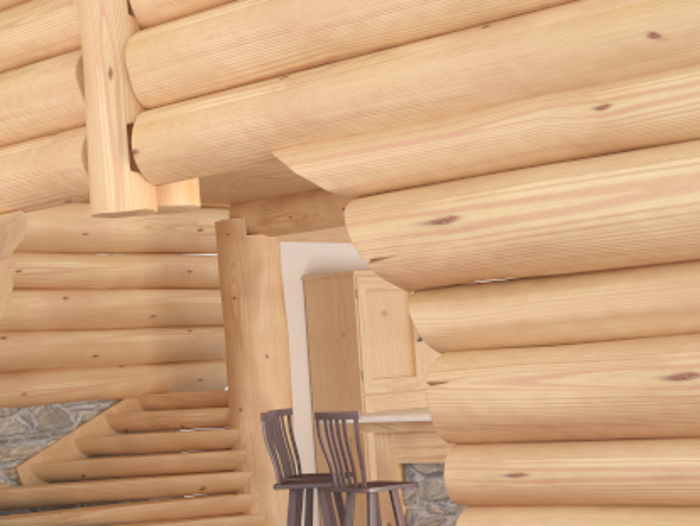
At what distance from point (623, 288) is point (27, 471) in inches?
275

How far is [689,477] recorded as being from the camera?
659 centimetres

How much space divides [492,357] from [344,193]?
4.19ft

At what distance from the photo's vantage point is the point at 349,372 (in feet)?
43.1

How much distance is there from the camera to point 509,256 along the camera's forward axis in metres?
7.15

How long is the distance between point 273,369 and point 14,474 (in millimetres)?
2372

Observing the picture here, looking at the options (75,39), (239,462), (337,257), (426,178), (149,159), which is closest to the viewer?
(426,178)

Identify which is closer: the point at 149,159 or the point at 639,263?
the point at 639,263

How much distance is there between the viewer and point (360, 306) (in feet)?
43.0

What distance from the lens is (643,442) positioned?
6.81m

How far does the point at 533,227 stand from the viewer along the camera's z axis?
7005mm

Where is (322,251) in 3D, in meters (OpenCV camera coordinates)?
(-0.26, -0.11, 13.73)

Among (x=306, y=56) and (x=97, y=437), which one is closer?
(x=306, y=56)

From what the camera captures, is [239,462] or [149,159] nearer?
[149,159]

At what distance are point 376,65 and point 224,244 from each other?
17.5 ft

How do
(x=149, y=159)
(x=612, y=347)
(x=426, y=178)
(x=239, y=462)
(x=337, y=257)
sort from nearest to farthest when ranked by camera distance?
(x=612, y=347) < (x=426, y=178) < (x=149, y=159) < (x=239, y=462) < (x=337, y=257)

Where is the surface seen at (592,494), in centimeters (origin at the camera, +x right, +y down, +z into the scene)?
(109, 105, 690)

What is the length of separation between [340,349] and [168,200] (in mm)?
4340

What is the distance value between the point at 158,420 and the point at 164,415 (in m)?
0.09

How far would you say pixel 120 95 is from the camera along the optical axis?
8.87 meters

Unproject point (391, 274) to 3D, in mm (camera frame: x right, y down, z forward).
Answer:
(203, 62, 7599)

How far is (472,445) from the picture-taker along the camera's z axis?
24.3 ft

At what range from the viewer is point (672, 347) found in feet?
21.9
